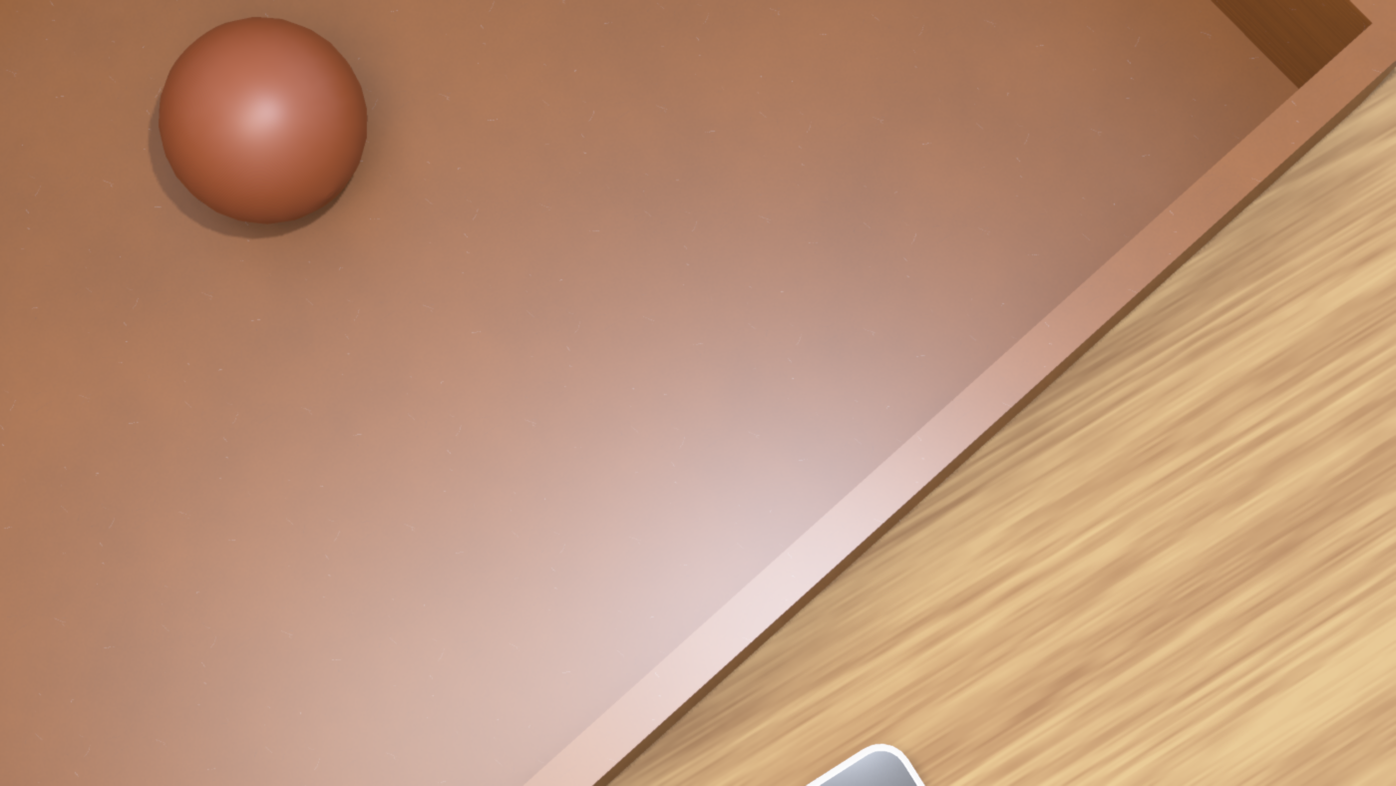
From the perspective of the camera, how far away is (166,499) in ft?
2.38

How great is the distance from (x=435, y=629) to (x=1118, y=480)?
0.23 meters

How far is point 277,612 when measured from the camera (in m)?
0.72

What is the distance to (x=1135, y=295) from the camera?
667mm

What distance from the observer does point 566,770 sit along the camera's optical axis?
63.7cm

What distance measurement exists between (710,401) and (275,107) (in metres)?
0.17

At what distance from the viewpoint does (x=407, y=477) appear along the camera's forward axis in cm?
72.6

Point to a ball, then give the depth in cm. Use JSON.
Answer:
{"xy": [262, 120], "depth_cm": 68.3}

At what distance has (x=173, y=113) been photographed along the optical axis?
69.2 centimetres

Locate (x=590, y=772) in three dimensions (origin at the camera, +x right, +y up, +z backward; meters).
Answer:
(-0.031, -0.110, -0.637)

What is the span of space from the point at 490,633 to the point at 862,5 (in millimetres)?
250

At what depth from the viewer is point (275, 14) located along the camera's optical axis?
0.76m

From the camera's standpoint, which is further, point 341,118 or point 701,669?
point 341,118

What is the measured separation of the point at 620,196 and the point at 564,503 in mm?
106

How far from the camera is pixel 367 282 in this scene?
0.74 meters

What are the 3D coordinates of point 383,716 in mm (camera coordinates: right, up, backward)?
(-102, -105, -711)

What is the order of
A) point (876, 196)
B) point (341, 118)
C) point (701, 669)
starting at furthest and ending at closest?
point (876, 196) → point (341, 118) → point (701, 669)

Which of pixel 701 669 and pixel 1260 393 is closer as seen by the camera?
pixel 701 669
